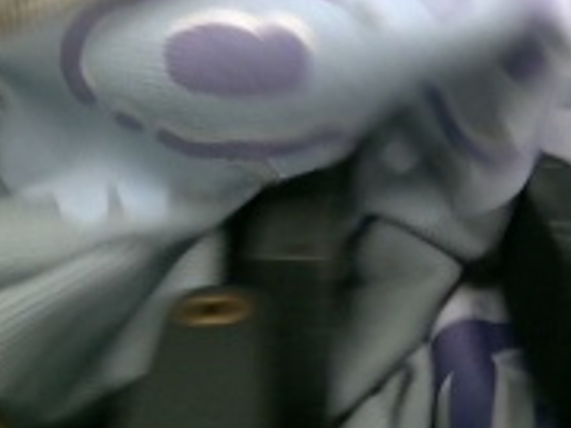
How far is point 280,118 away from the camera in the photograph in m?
0.091

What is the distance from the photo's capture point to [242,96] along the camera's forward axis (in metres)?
0.090

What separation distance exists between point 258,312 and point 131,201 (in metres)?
0.027

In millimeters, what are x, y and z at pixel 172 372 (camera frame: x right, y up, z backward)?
(-11, -16, -70)

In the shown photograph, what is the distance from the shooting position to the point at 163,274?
0.318 ft

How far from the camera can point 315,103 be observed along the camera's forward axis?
0.293 ft

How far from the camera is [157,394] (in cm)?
6.7

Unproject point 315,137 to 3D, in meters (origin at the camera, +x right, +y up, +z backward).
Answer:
(0.004, 0.010, -0.092)

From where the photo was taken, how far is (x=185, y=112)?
0.091 metres

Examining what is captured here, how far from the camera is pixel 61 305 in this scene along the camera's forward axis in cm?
9.2

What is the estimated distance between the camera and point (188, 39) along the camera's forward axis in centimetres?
8.7

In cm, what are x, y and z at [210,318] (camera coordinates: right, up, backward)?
(-0.8, -1.2, -8.0)

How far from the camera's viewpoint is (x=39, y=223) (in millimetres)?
95
